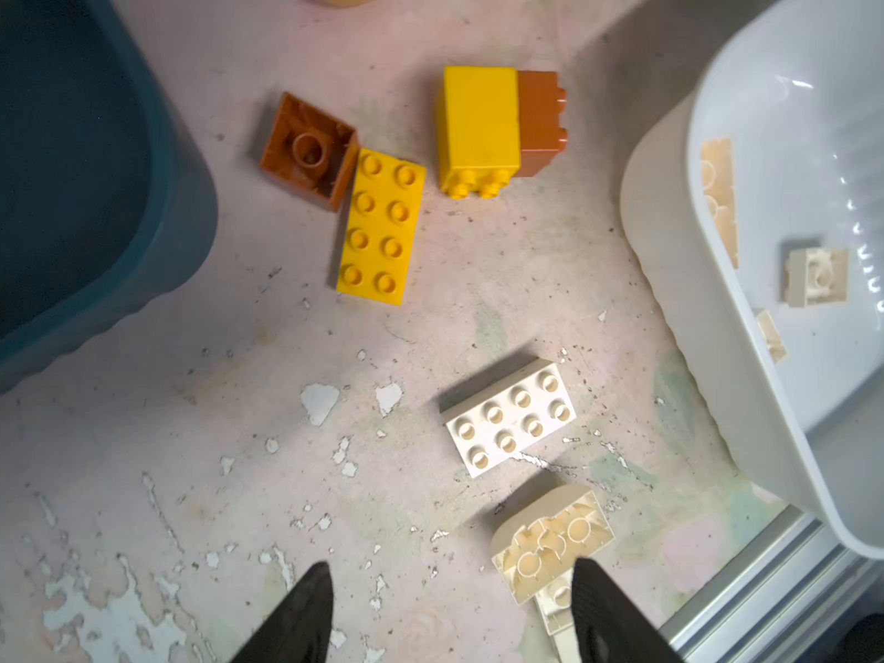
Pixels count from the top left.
Query: From this photo, how wide is the flat yellow brick at (382,225)? Measure in millimeters.
Result: 32 mm.
Query: Checking: how far is the brown brick at (308,152) from the flat yellow brick at (382,225)?
A: 25 mm
B: 15 mm
C: 41 mm
Result: C
